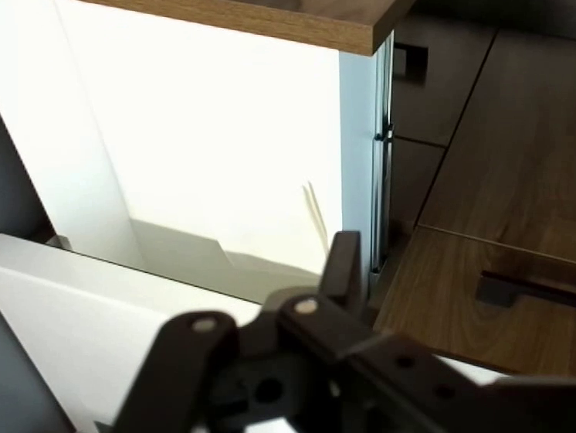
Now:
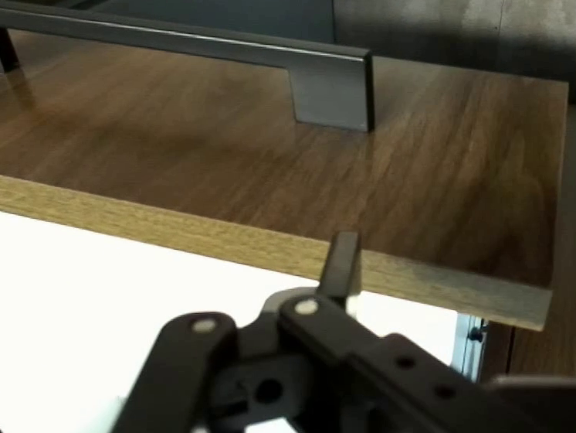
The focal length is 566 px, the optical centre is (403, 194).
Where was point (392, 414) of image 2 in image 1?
on the gripper
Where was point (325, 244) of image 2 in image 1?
[256, 8]
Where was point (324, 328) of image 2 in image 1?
on the gripper
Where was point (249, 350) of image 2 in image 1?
on the gripper
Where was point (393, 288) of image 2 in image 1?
[293, 34]
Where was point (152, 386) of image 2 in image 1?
on the gripper
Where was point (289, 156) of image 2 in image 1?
out of view
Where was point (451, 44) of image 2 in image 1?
out of view
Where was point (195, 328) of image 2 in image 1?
on the gripper
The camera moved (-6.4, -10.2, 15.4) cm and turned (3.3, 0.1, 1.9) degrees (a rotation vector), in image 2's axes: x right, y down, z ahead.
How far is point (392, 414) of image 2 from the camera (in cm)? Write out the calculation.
Match in image 1: it moves with the camera, so can't triangulate
Depth by eye ≈ 8.5 cm
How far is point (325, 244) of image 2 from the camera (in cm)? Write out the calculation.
Match in image 1: (256, 8)
Lens distortion: small
Without the rotation = (256, 8) rotated by (-3.3, -0.1, -1.9) degrees = (252, 48)
Shift in y = 48 − 244 = -196 px
Pixels from centre = 48 − 194 = -146 px
Depth = (focal length × move down − pixels from centre × move ahead) ÷ shift = (566 × (-10.2) − (-146) × 15.4) ÷ (-196) = (-5773.2 − (-2248.4)) ÷ (-196) = -3524.8 ÷ (-196) = 18.0 cm
